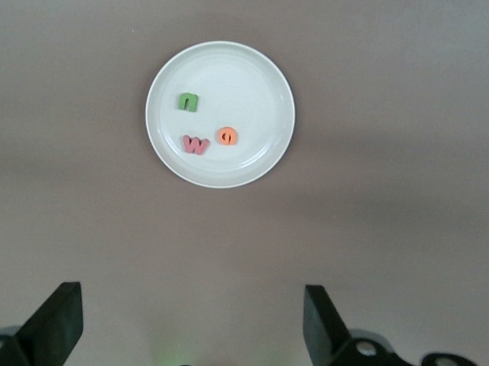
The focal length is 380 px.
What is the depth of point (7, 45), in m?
0.503
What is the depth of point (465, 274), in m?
0.594
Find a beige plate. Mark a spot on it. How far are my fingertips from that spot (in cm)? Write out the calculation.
Where the fingertips would meet: at (196, 293), depth: about 16.4 cm
Beige plate: at (239, 77), depth: about 50.6 cm
Ahead = object depth - fingertip depth = 50.6 - 16.4 = 34.2 cm
Right of the fingertips: about 3.4 cm
Down from the fingertips: about -16.4 cm
Straight-line distance = sqrt(ahead^2 + right^2 + down^2) = sqrt(34.2^2 + 3.4^2 + (-16.4)^2) = 38.1 cm
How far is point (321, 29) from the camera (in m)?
0.491
